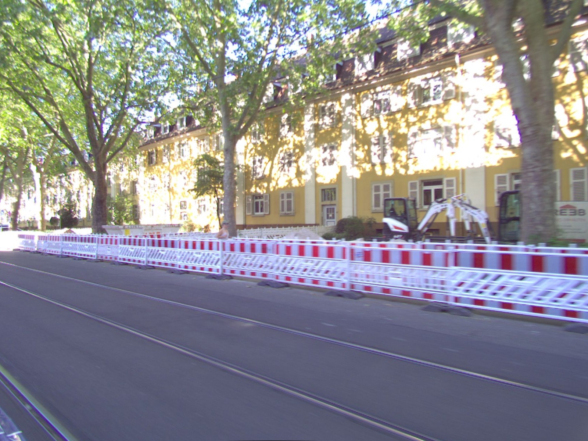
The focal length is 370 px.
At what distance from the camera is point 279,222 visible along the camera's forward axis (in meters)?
28.4

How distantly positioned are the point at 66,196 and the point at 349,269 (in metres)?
60.9

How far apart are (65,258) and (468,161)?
2129 centimetres

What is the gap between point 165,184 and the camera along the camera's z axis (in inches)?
1519

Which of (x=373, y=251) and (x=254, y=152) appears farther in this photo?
(x=254, y=152)

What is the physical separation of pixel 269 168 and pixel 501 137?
52.5 ft

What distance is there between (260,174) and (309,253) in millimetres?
21908

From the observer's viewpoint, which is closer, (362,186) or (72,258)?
(72,258)

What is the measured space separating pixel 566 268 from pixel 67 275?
12.2m

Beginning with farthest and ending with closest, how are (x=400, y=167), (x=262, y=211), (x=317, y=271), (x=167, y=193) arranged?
(x=167, y=193) > (x=262, y=211) > (x=400, y=167) > (x=317, y=271)

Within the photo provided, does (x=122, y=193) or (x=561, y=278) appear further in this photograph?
(x=122, y=193)

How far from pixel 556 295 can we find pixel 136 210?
44.1 meters

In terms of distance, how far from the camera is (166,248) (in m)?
12.1

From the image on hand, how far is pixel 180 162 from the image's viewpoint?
36683 millimetres

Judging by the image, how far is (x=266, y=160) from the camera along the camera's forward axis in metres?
29.3

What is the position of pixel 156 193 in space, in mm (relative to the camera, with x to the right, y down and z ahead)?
(-15284, -2910, 39781)

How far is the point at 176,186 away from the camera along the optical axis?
3723 centimetres

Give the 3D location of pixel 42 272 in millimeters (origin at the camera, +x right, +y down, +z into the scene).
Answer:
(-8450, 1707, 11875)

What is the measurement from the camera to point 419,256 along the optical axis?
22.5 ft

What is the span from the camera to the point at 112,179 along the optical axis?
46.8 meters

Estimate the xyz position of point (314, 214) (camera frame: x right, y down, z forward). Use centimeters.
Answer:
(140, -45, 2619)

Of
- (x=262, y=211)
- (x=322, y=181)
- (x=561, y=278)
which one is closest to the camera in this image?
(x=561, y=278)

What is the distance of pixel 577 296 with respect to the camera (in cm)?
625
